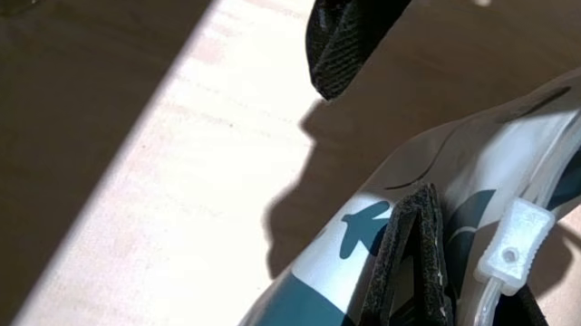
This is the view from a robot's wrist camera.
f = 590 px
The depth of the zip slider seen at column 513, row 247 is 3.4 in.
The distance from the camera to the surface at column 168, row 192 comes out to 9.2 in.
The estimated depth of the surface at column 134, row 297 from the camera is 8.5 in.
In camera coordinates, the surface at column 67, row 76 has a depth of 9.9 in.
